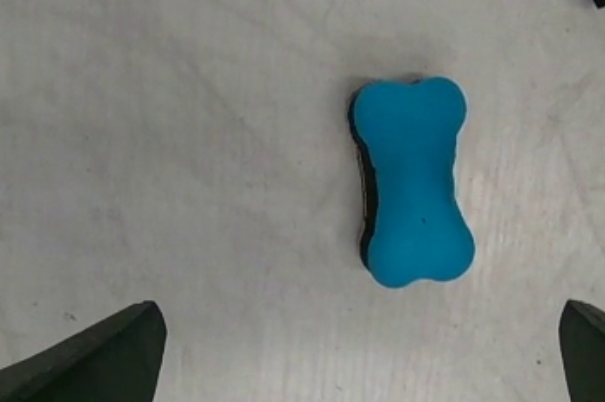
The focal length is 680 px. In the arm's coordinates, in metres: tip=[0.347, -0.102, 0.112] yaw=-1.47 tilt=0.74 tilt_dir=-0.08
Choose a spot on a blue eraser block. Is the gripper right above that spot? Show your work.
Blue eraser block: pixel (407, 125)
Going straight down, the gripper lands at: (315, 242)
Error right in the image ≈ 0.030 m
Error up in the image ≈ 0.043 m
Image right, in the arm's axes = (cos(yaw), sin(yaw)) = (cos(-1.47), sin(-1.47)) = (0.101, -0.995)
Image up, in the arm's axes = (-sin(yaw), cos(yaw)) = (0.995, 0.101)
Move = error right × image right + error up × image up = 0.030 × (0.101, -0.995) + 0.043 × (0.995, 0.101) = (0.046, -0.026) m
Target = tip + move = (0.347, -0.102) + (0.046, -0.026) = (0.393, -0.128) m
Length of the move = √(0.046² + (-0.026)²) = 0.053 m
Lined up (within 0.02 m)? 0.053 ≥ 0.02, so no
